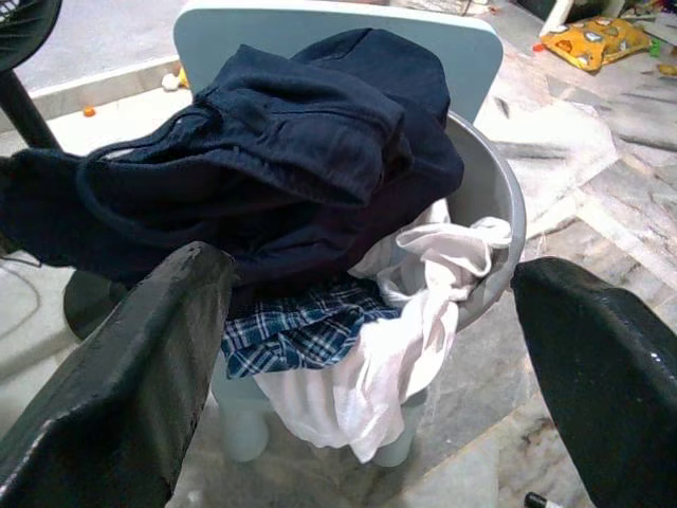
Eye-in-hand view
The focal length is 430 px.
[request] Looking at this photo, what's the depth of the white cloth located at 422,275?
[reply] 320 mm
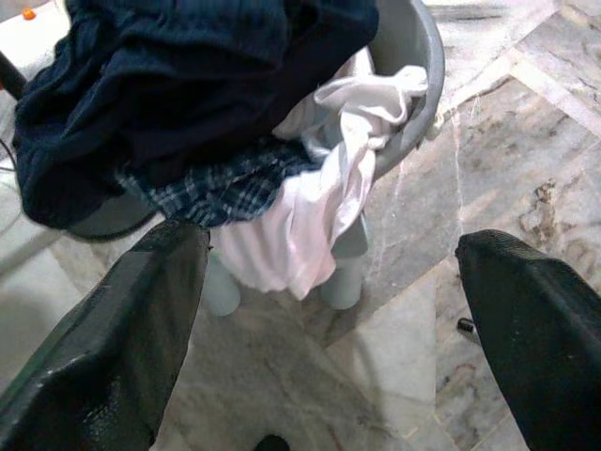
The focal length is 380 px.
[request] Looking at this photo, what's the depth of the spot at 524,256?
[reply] 77 mm
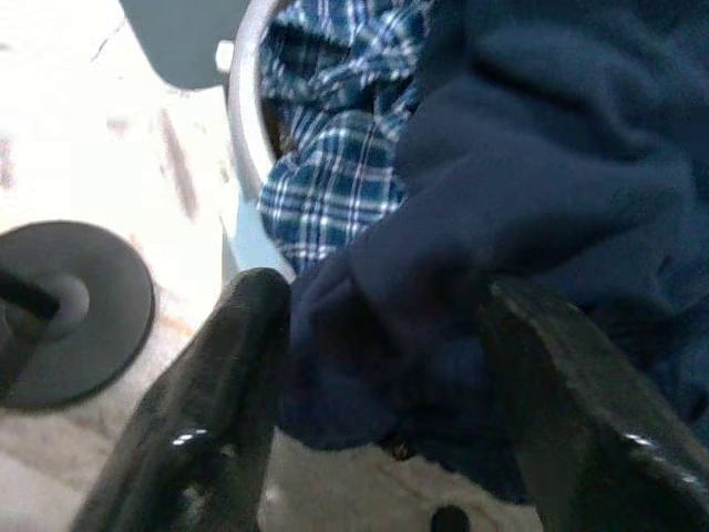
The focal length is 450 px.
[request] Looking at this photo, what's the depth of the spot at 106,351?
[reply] 680 mm
